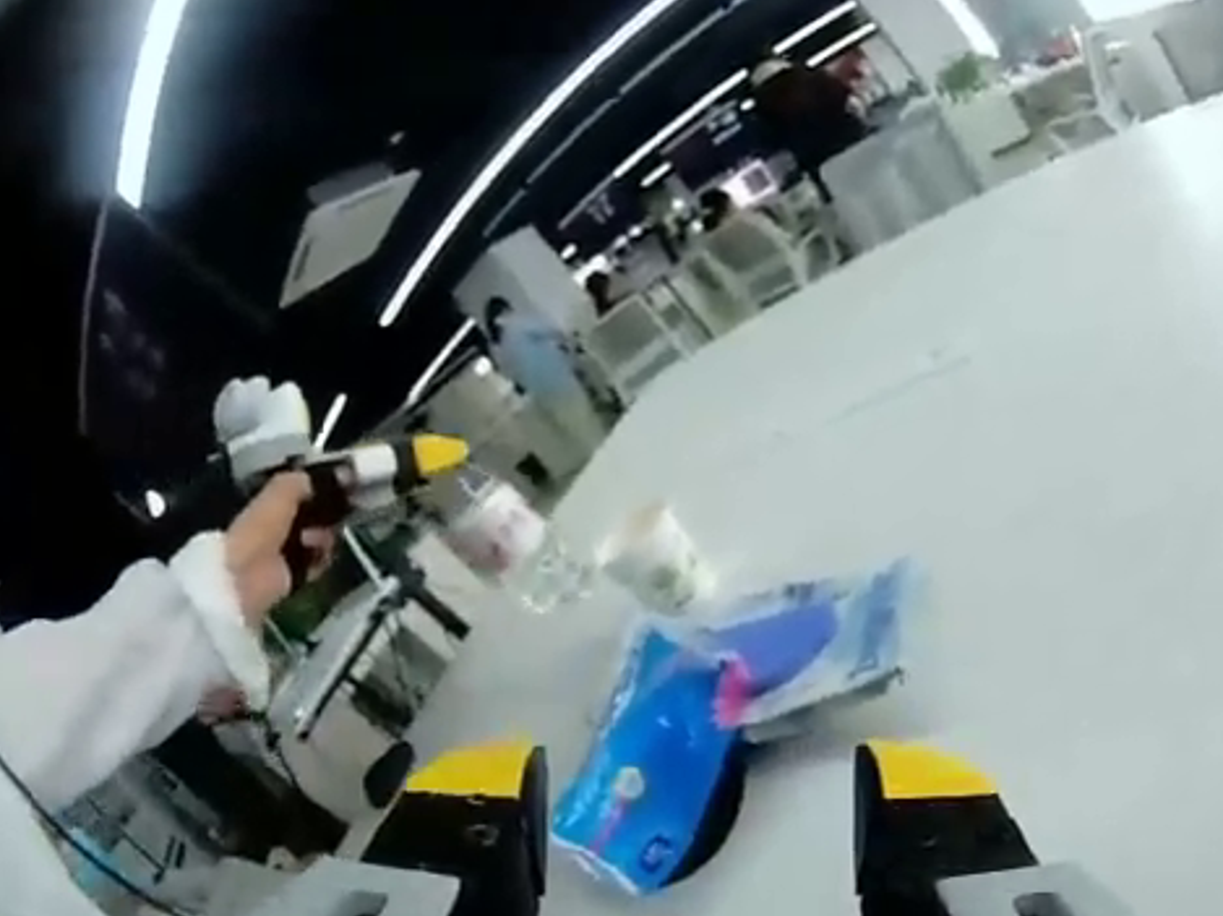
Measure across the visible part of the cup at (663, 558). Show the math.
Actual size ~ 6.0 cm
Opposite edges: (625, 586), (689, 540)
Apparent size = sqrt((689 - 625)**2 + (586 - 540)**2) = 79 px
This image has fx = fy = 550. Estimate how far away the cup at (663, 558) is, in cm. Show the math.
Distance = focal length * actual size / apparent size = 550 * 6.0 / 79 = 41.8 cm
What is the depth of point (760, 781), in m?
0.267
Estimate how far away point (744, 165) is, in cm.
304.9
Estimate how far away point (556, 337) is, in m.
3.715
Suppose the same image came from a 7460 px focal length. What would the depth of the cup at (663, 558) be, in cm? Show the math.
Distance = focal length * actual size / apparent size = 7460 * 6.0 / 79 = 566.6 cm
